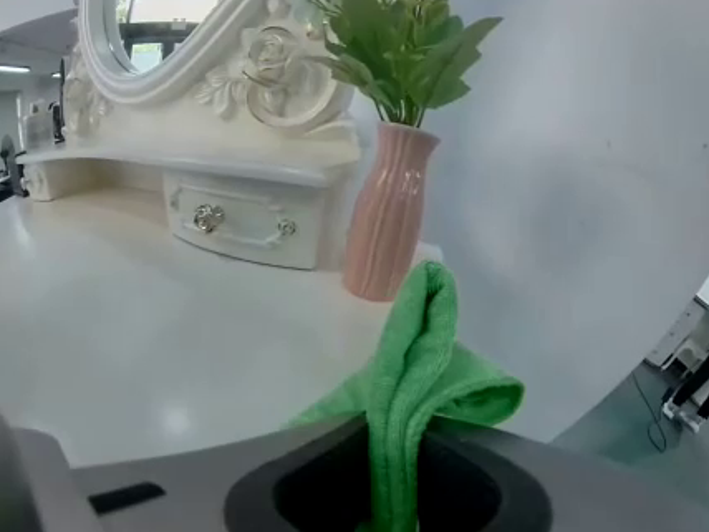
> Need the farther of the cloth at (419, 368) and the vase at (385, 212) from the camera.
The vase
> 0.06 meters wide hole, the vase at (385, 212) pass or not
Yes
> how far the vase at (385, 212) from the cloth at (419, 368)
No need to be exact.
11 centimeters
